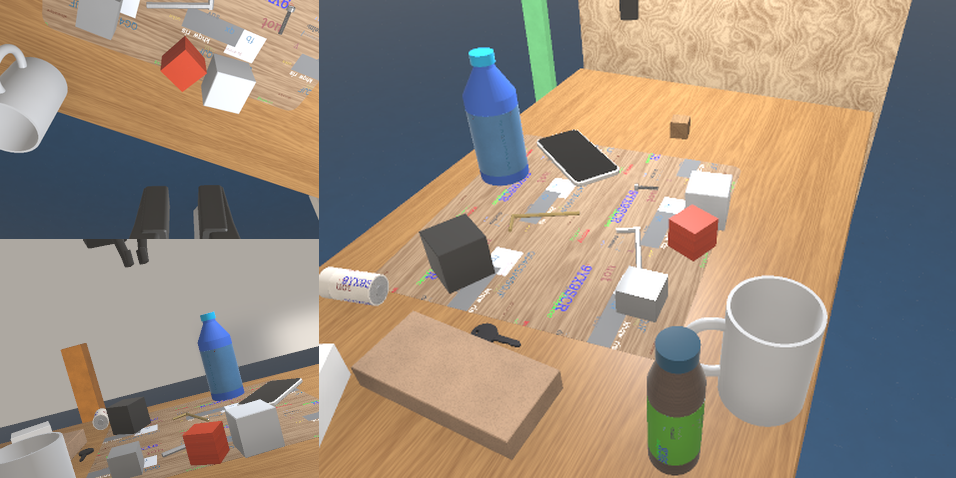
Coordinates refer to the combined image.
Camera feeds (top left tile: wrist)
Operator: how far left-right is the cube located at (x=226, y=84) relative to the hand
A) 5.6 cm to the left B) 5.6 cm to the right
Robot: B
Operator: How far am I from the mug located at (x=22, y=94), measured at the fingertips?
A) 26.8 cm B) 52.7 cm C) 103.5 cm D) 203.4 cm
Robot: A
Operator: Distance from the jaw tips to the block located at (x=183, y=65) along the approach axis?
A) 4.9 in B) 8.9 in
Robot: B
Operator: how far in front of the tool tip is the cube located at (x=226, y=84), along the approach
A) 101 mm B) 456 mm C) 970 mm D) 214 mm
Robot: D
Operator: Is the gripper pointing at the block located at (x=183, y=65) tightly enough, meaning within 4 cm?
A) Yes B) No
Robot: B
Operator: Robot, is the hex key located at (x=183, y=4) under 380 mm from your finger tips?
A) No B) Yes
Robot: B
